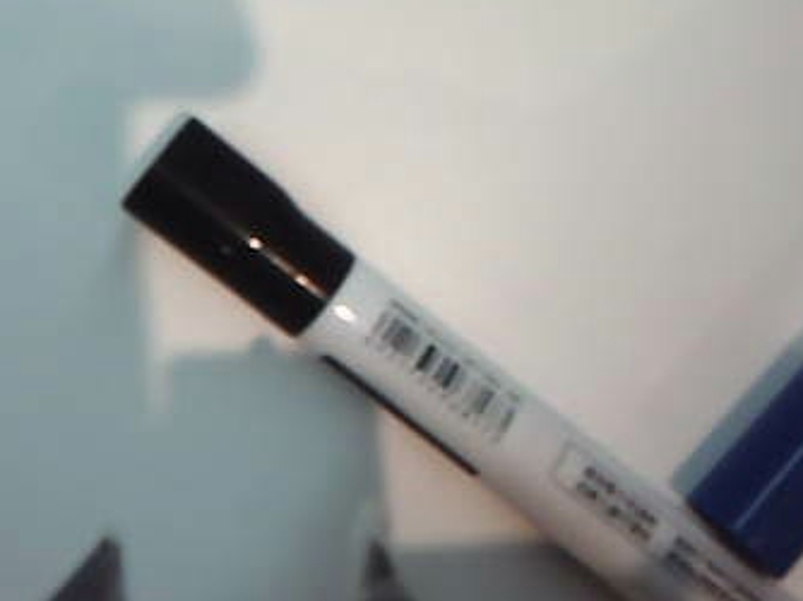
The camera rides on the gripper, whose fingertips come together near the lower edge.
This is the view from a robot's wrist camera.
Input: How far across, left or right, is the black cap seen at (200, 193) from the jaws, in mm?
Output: That's 12 mm to the left.
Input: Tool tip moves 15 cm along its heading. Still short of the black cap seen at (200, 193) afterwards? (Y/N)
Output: N
